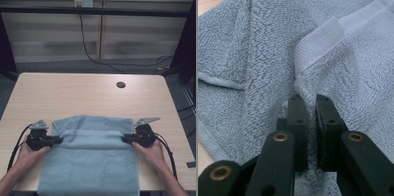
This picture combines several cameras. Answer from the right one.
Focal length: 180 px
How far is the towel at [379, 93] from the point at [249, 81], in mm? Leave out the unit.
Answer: 109
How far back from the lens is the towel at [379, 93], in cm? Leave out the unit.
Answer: 14.9
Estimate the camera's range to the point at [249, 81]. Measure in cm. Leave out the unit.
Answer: 9.7
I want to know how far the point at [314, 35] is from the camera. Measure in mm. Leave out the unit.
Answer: 147
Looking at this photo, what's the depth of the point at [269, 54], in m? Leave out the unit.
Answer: 0.111
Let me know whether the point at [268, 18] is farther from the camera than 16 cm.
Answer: No
